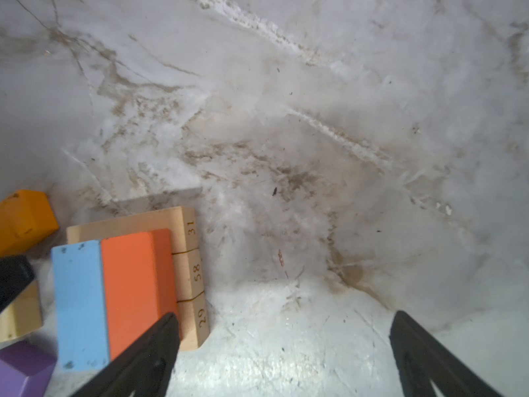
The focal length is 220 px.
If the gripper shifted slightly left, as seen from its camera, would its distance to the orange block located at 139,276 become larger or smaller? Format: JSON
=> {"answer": "smaller"}
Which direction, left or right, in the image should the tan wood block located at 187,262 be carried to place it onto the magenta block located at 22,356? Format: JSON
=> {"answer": "left"}
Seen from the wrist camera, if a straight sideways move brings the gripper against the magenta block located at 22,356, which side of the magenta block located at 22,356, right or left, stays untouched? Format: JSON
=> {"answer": "left"}
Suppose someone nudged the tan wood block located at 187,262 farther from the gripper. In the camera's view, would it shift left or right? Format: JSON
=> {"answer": "left"}
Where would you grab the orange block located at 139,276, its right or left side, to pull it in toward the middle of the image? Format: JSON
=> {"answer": "right"}
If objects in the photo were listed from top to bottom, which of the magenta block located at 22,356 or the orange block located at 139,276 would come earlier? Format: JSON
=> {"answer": "the orange block"}
